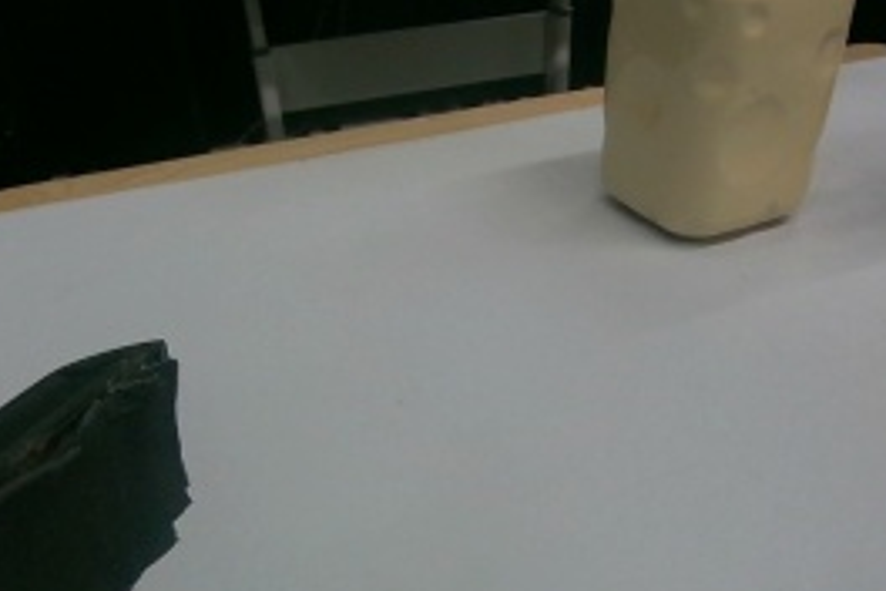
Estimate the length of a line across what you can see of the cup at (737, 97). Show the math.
Actual size: about 9.8 cm
Endpoints: (607, 84), (827, 107)
Apparent size = sqrt((827 - 607)^2 + (107 - 84)^2) = 221 px
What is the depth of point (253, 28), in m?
1.576
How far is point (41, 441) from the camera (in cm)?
6.6
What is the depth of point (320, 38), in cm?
174.3
